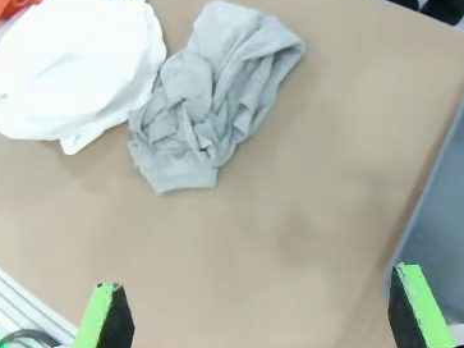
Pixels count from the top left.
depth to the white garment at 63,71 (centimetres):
51.6
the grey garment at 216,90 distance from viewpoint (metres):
0.557
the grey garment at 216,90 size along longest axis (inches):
10.4
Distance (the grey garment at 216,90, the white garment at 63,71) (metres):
0.192
